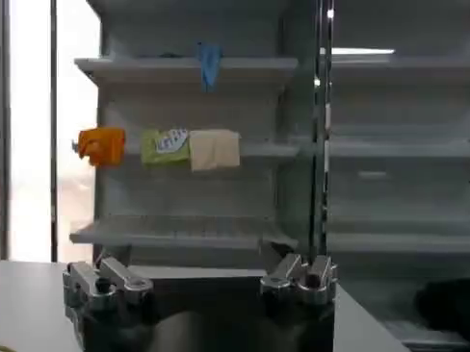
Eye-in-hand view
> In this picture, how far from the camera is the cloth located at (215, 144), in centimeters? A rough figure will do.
Around 123 centimeters
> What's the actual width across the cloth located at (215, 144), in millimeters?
Around 188 millimeters
